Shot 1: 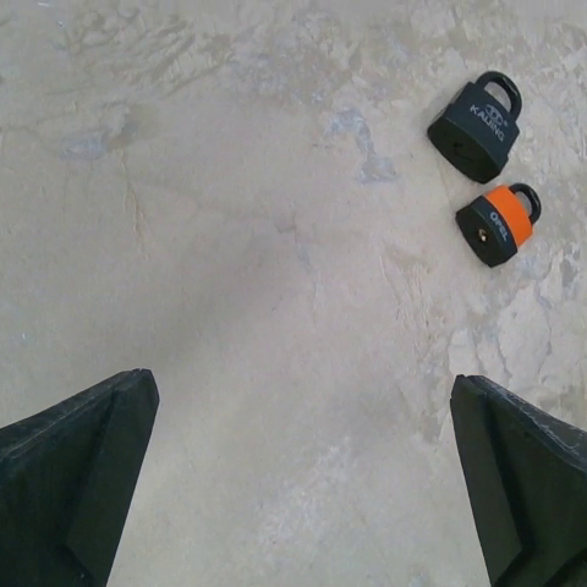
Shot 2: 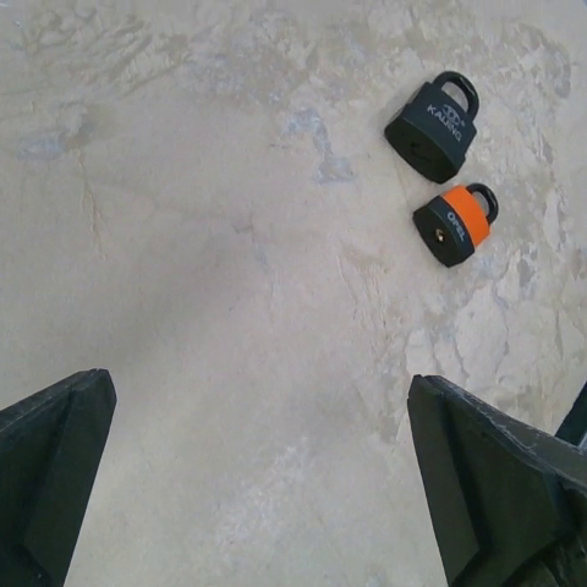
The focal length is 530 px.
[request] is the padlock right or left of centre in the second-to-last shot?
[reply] Right
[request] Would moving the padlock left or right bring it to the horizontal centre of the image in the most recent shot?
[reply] Left
